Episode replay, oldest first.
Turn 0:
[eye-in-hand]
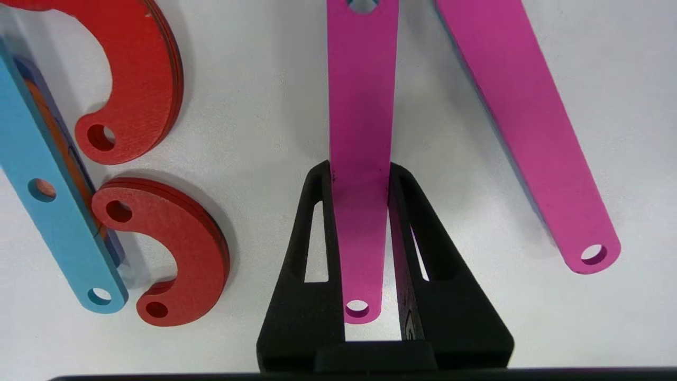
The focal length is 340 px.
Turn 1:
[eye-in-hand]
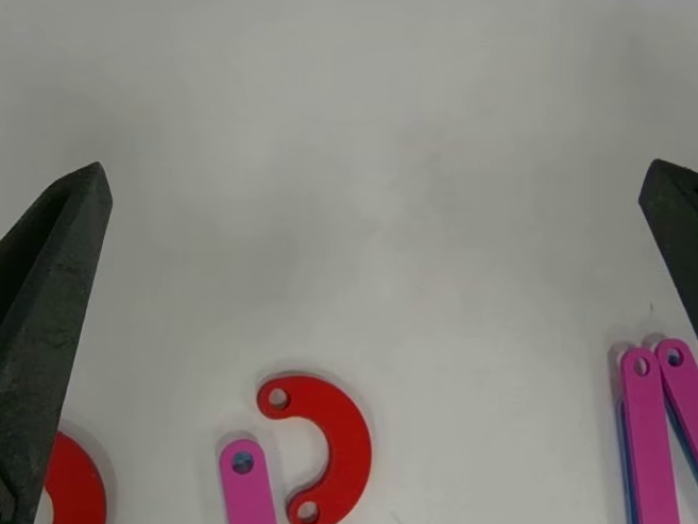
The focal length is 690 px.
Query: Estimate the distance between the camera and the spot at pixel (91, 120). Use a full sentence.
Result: In camera coordinates, the spot at pixel (91, 120) has a depth of 32.4 centimeters.
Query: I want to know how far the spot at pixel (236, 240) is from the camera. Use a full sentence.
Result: From where the picture was taken, the spot at pixel (236, 240) is about 32.7 centimeters away.
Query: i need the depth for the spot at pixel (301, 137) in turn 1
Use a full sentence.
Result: The depth of the spot at pixel (301, 137) in turn 1 is 34.4 centimeters.
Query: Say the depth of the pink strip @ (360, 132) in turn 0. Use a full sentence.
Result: The pink strip @ (360, 132) in turn 0 lies at roughly 10.6 centimeters from the camera.
